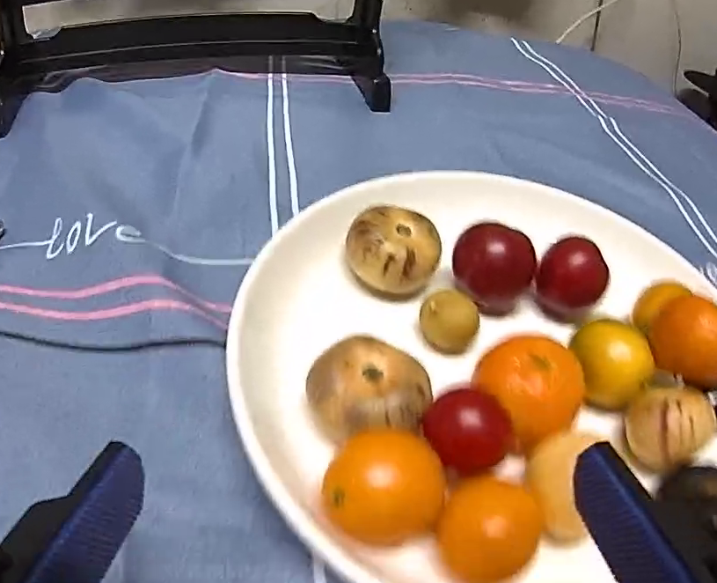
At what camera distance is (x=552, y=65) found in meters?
0.56

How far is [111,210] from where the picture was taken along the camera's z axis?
11.16 inches

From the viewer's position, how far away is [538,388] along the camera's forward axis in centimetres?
18.2

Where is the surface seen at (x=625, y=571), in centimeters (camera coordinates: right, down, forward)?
(4.9, 5.1, 8.0)

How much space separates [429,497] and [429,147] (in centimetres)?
30.4

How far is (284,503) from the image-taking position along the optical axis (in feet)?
0.48

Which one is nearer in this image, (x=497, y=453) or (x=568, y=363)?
(x=497, y=453)

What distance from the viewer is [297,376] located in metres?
0.21

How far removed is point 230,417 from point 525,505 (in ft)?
0.38

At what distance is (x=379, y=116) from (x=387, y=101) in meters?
0.02

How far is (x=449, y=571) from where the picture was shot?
14.8 cm

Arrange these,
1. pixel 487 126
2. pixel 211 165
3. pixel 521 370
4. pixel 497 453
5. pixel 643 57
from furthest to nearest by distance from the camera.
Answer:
1. pixel 643 57
2. pixel 487 126
3. pixel 211 165
4. pixel 521 370
5. pixel 497 453

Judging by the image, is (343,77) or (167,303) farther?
(343,77)

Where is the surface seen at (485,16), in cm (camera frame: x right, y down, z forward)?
(28.0, -60.6, 106.1)

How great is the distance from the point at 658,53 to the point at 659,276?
120.5 centimetres

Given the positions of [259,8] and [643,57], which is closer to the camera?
[259,8]

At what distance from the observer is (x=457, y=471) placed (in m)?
0.17

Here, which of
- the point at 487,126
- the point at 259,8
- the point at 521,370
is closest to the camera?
the point at 521,370

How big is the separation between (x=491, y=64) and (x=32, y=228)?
18.77 inches

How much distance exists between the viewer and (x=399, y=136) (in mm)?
415

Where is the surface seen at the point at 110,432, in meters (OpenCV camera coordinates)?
(-0.096, 0.055, 0.189)

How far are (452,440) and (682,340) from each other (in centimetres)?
10.8

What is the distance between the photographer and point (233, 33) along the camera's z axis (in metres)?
0.44
